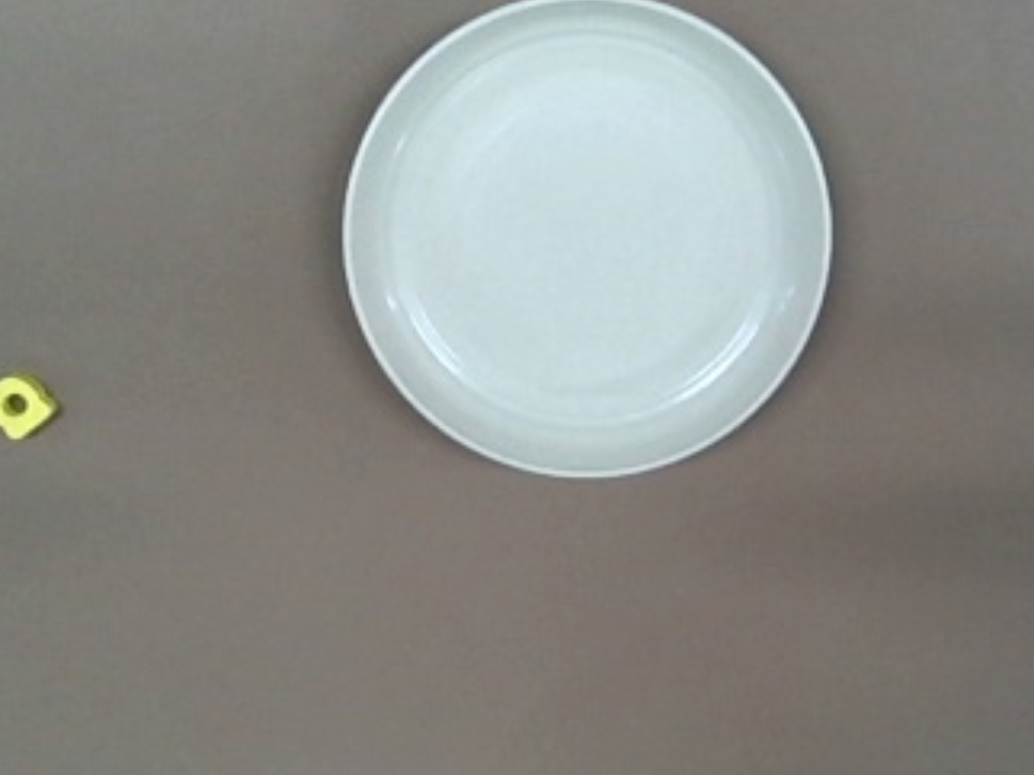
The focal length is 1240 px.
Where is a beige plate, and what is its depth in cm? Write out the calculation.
Position in the image: (587, 232)
Opposite edges: (340, 235), (830, 235)
Span in pixels = 830 - 340 = 490 px
Real span ≈ 19.9 cm
Depth = focal length × real span / span in pixels = 1240 × 19.9 / 490 = 50.4 cm
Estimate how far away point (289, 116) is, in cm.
51.2
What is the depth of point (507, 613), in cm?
57.9
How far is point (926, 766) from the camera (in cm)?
60.4
